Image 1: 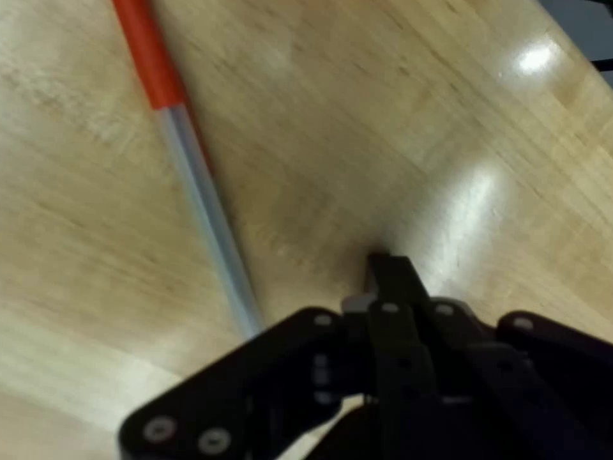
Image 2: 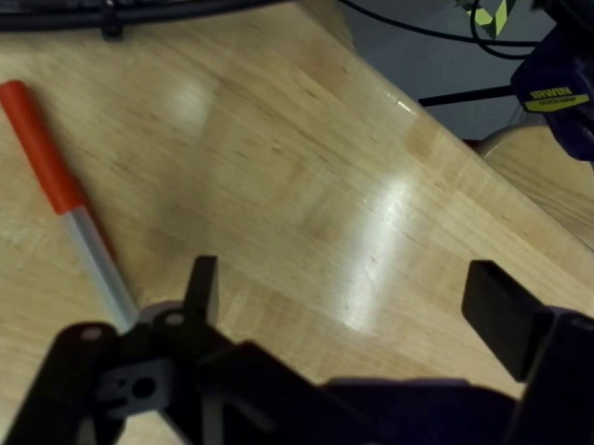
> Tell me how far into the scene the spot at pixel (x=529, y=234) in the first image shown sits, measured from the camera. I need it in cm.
18.6
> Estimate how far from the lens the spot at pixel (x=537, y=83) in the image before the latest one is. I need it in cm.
17.0
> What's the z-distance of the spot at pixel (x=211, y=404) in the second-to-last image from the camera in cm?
8.7
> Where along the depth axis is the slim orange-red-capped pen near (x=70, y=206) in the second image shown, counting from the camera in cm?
14.1
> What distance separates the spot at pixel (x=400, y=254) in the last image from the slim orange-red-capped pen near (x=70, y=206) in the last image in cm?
13.7
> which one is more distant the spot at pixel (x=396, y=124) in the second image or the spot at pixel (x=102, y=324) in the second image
spot at pixel (x=396, y=124) in the second image
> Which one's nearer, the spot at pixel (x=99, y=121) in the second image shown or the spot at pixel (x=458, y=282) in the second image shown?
spot at pixel (x=99, y=121) in the second image shown
